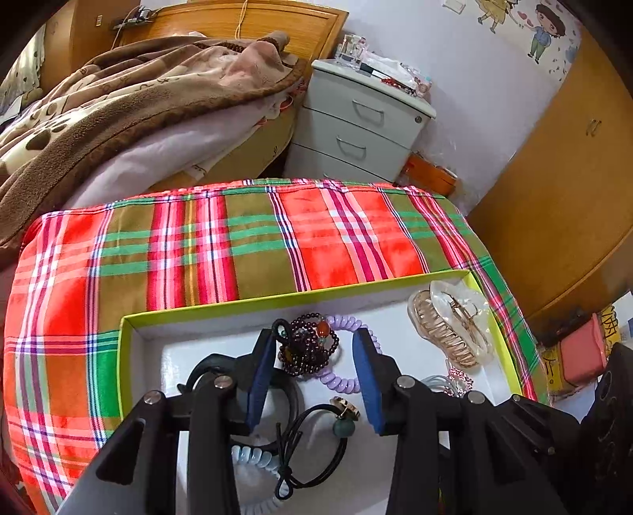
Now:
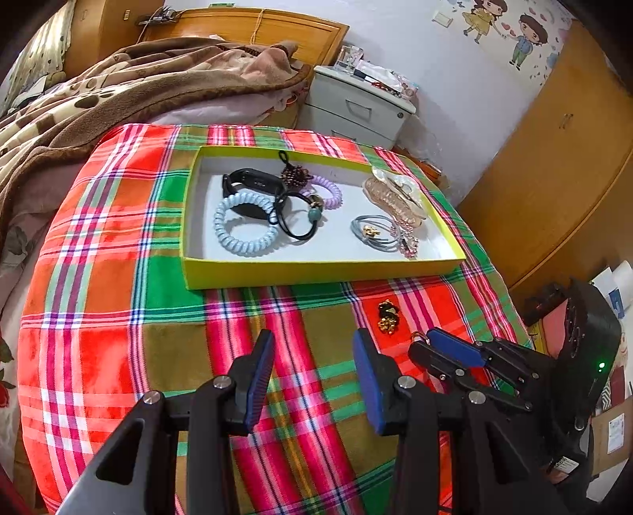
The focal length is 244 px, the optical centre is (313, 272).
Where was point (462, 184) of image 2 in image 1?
[476, 186]
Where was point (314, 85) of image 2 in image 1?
[313, 84]
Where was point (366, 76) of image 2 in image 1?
[374, 70]
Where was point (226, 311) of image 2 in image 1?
out of view
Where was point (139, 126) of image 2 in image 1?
[58, 218]
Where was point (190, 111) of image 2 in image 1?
[147, 149]
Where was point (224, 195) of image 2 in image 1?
hidden
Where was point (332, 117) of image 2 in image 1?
[337, 122]
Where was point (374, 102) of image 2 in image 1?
[387, 103]
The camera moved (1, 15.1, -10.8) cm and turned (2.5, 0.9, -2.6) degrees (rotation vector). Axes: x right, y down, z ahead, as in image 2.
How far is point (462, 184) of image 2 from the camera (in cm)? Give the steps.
In image 1: (476, 186)
Lens distortion: too large to triangulate
Estimated depth ≈ 120.6 cm
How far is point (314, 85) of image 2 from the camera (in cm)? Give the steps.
In image 1: (313, 84)
Lens distortion: too large to triangulate
Estimated depth ≈ 70.7 cm
